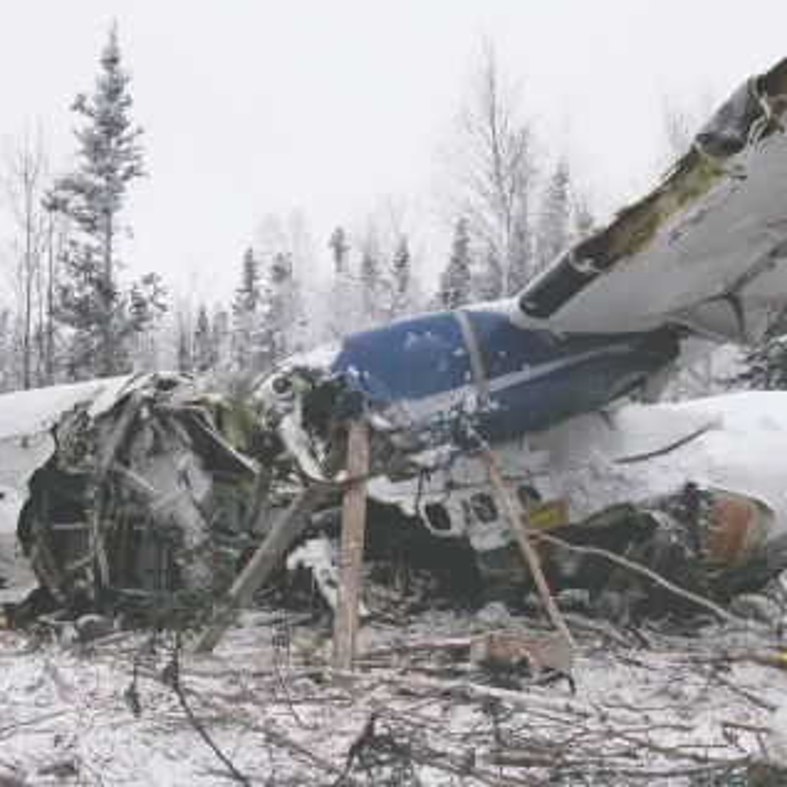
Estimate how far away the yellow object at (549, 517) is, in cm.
696.5
